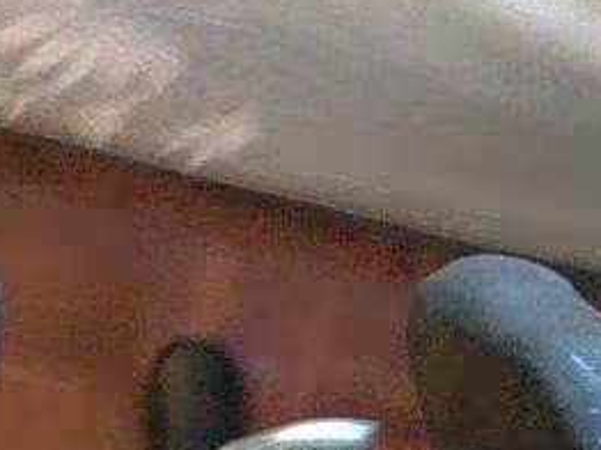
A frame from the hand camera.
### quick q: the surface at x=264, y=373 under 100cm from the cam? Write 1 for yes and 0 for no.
1

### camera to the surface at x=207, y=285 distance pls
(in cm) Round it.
Close to 66cm.

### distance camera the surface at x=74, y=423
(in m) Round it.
I'd estimate 0.65m.

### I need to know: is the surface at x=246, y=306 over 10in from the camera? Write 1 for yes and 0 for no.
1

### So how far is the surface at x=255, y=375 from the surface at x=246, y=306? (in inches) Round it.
Roughly 2in.

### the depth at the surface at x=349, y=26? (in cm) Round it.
Estimated at 29cm.

